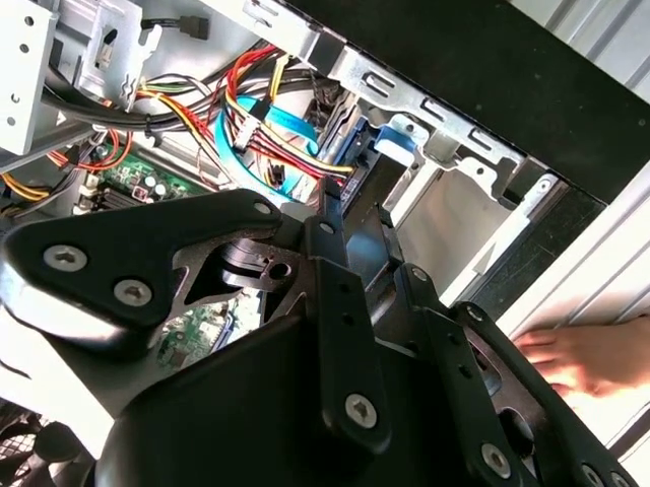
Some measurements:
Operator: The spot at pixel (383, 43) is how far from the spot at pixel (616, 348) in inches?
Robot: ~15.5 inches.
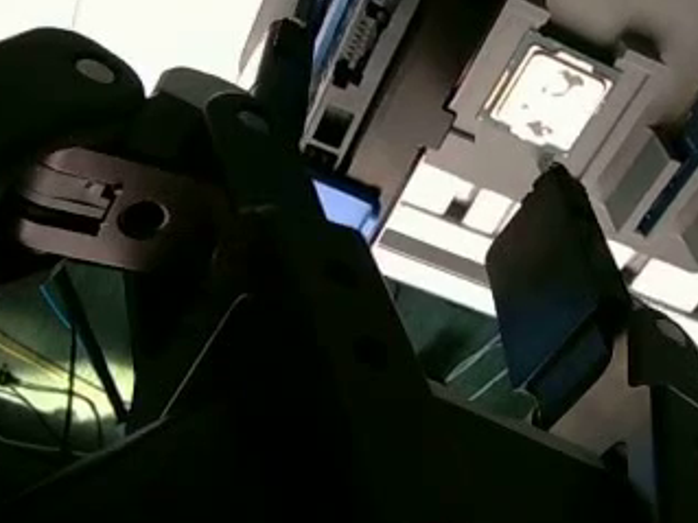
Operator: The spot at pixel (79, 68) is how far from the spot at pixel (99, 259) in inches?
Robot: ~0.9 inches.
